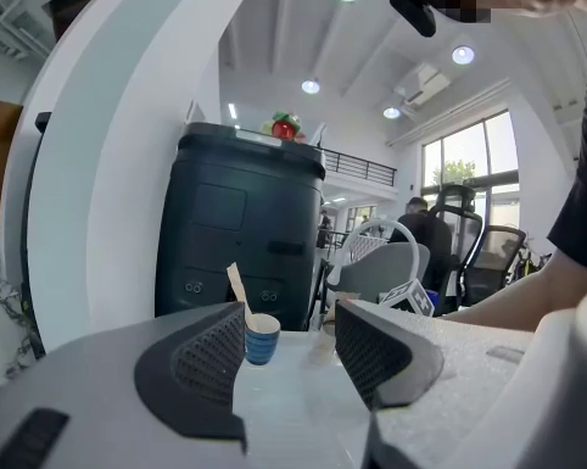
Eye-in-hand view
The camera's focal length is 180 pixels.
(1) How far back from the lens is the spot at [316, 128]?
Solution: 570.2cm
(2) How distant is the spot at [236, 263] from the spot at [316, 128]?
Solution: 646.3cm
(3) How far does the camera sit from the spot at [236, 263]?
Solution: 53.9cm
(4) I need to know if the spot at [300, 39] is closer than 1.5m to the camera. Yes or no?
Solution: No
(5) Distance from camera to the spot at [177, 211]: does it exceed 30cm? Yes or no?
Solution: Yes
